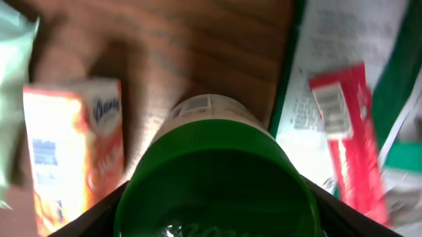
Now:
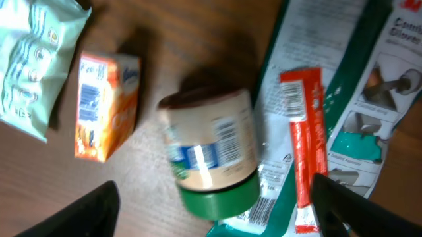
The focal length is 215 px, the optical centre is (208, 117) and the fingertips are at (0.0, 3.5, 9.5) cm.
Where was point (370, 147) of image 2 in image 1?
out of view
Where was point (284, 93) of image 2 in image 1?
[318, 103]
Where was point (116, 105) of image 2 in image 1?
[90, 156]
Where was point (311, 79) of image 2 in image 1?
[352, 80]
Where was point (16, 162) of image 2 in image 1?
out of view
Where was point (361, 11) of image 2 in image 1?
out of view
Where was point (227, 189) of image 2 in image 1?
out of view
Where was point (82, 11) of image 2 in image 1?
[26, 25]
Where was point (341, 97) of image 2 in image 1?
[394, 98]
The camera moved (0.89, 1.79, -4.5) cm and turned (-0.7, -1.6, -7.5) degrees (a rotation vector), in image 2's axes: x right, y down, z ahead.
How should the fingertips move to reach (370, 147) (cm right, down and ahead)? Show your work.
Same point in image 1: out of view, so can't triangulate
Depth by eye ≈ 17.6 cm
Right of the camera ≈ 13.4 cm
Down from the camera ≈ 2.6 cm
From the fingertips = (right, down, depth) - fingertips = (13.4, 2.6, 17.6) - (0.0, 3.5, 9.5) = (13.4, -0.9, 8.1) cm
Is that point where the fingertips would close? no
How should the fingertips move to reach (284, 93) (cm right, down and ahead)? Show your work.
Same point in image 1: (318, 103)
Lens distortion: small
Corrected for the turn = (318, 103) rotated by (0.7, 1.6, 7.5) degrees = (327, 115)
Disparity in x = 327 - 284 = 43 px
Pixels from centre = 327 - 208 = 119 px
Depth = (focal length * move right - pixels from centre * move ahead) / disparity = (215 * 0.89 - 119 * (-4.5)) / 43 = (191.35 - (-535.5)) / 43 = 726.85 / 43 = 16.9 cm
Right of the camera = (x - centre x) * depth / focal length = (284 - 208) * 16.9 / 215 = 6.0 cm
Down from the camera = (y - centre y) * depth / focal length = (93 - 117) * 16.9 / 215 = -1.9 cm
From the fingertips = (right, down, depth) - fingertips = (6.0, -1.9, 16.9) - (0.0, 3.5, 9.5) = (6.0, -5.4, 7.4) cm
Is that point where the fingertips would close? no
